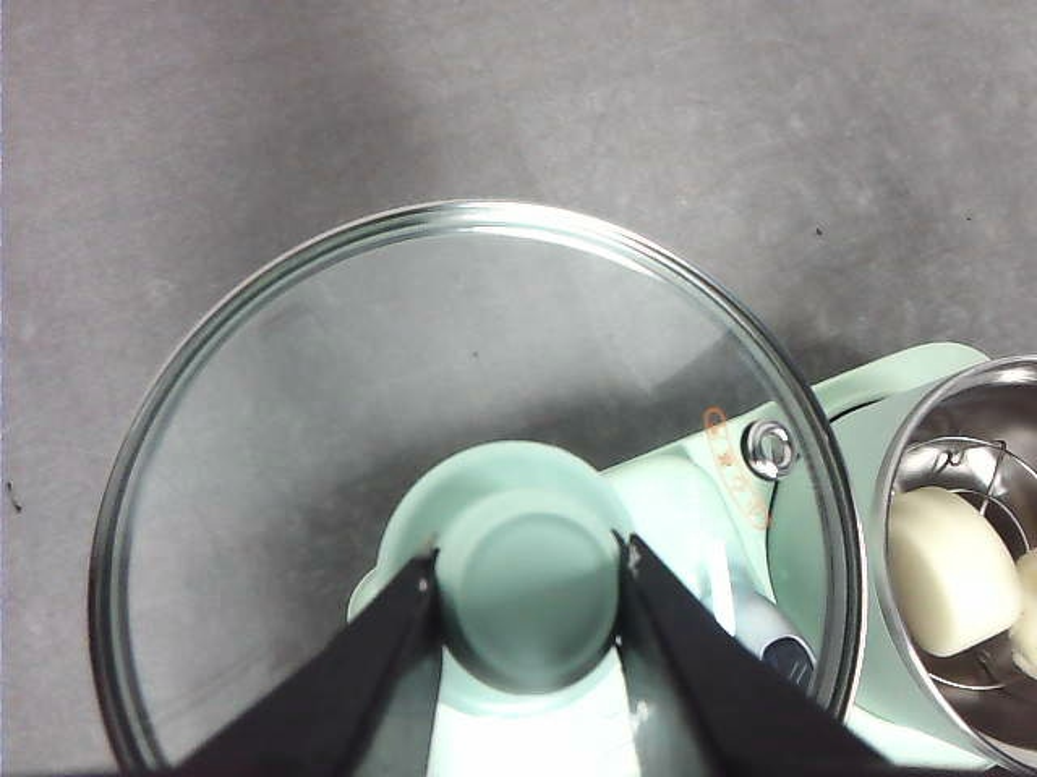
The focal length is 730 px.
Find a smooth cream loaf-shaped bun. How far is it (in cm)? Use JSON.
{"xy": [951, 567], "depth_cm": 28.3}
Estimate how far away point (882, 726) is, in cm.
33.6
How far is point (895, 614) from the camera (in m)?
0.258
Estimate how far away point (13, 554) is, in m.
0.350
